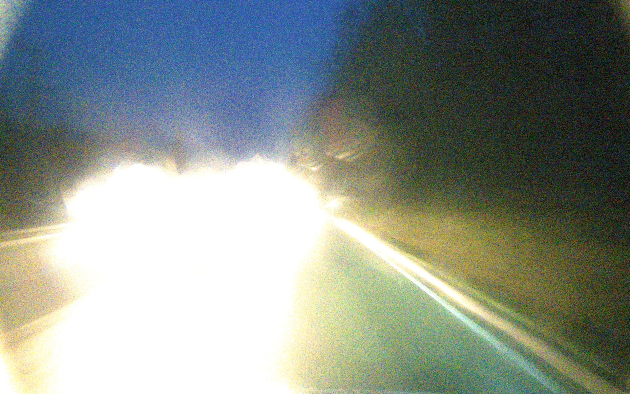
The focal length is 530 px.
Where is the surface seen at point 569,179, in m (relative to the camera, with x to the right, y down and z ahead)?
(6.71, -0.37, 14.26)

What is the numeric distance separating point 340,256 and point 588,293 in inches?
264

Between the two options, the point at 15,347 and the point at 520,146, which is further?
the point at 520,146

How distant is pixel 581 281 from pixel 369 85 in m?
23.4

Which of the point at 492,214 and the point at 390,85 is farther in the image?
the point at 390,85

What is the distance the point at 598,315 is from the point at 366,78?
2546 centimetres

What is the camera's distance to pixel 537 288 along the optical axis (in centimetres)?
861

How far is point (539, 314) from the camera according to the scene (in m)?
6.86

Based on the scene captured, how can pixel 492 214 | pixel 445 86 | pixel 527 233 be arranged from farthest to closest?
pixel 445 86 → pixel 492 214 → pixel 527 233

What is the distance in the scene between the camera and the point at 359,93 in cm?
3727

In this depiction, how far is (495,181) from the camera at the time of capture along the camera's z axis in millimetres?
22372

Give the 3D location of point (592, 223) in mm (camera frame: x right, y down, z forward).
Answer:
(5724, 598, 11126)

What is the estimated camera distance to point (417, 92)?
26.5 m

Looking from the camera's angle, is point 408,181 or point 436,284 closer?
point 436,284

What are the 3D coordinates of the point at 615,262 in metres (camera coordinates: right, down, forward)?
(4.46, 0.99, 8.00)

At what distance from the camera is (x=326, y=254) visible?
13657 mm

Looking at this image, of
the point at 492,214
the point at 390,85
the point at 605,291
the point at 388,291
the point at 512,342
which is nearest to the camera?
the point at 512,342

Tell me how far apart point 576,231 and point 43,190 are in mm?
35459

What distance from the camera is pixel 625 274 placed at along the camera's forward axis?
7516mm

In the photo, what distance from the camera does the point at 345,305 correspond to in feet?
24.6

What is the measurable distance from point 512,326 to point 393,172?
3486 centimetres

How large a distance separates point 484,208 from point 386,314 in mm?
11290

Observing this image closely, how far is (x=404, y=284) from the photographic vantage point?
30.7 feet
